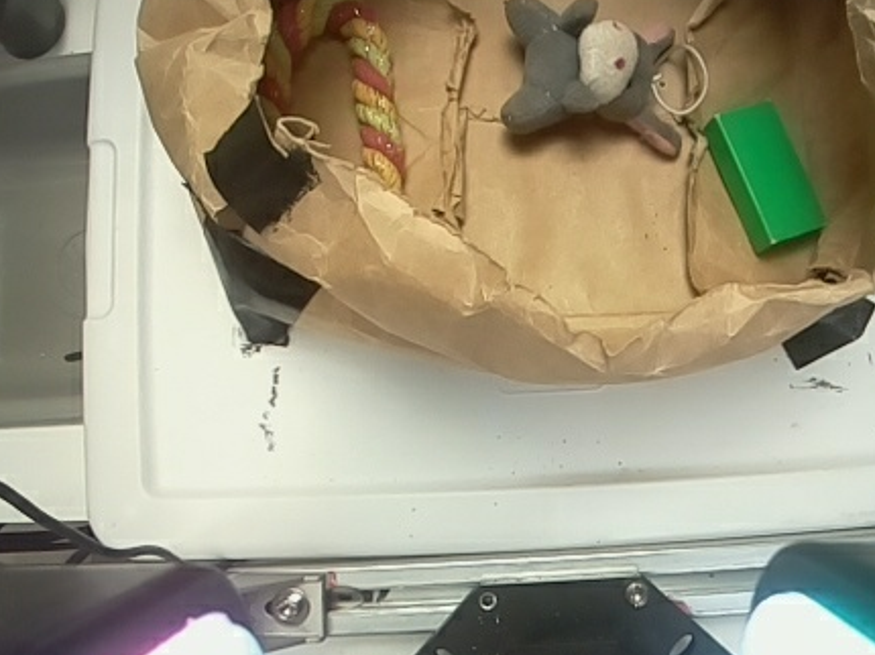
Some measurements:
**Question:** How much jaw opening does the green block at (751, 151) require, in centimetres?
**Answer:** 3.2 centimetres.

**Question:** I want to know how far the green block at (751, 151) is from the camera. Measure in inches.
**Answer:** 10.9 inches.

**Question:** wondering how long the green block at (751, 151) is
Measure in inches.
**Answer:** 2.4 inches.

